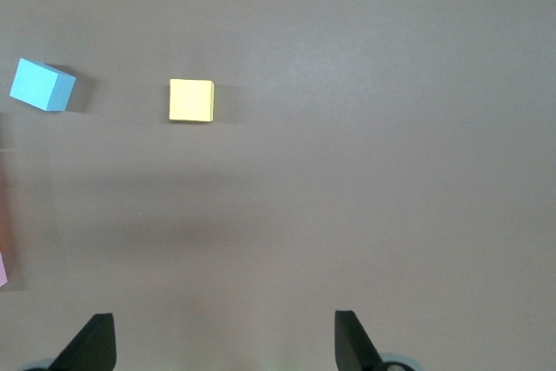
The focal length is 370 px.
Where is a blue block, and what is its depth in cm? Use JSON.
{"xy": [40, 85], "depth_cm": 55.4}
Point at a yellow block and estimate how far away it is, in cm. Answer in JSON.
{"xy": [191, 94], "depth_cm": 55.8}
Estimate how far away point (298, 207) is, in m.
0.651
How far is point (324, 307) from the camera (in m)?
0.686
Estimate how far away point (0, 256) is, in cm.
66.6
